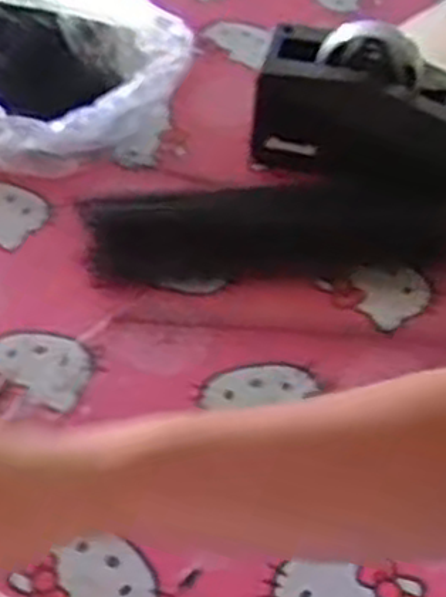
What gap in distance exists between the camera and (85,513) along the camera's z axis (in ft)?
1.124

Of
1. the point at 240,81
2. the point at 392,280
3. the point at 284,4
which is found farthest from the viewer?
the point at 284,4

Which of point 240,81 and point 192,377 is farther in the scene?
point 240,81

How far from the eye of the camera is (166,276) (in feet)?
2.512

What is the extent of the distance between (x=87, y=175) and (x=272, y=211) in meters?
0.156

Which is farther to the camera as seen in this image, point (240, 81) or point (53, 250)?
point (240, 81)

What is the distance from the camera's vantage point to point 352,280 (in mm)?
775

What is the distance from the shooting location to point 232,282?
0.770 meters

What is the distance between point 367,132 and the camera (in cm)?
82.2

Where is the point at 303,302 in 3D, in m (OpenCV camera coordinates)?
(0.058, 0.003, 0.756)

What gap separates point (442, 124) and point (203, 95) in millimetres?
240

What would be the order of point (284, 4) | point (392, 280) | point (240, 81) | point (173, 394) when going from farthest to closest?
point (284, 4) > point (240, 81) > point (392, 280) > point (173, 394)

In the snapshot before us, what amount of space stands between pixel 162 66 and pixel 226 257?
0.583 ft

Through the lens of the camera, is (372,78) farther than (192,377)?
Yes

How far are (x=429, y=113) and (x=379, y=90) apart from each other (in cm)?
4.5

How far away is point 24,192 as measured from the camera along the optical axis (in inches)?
32.16

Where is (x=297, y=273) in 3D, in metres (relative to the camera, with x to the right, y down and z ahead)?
(0.056, -0.019, 0.782)

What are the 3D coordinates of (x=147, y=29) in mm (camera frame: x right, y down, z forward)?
(-64, -223, 852)

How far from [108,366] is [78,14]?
13.47 inches

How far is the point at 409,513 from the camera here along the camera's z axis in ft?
1.356

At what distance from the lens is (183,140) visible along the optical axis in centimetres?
89.1

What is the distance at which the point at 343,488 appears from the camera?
0.405 m

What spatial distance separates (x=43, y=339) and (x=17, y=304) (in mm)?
35
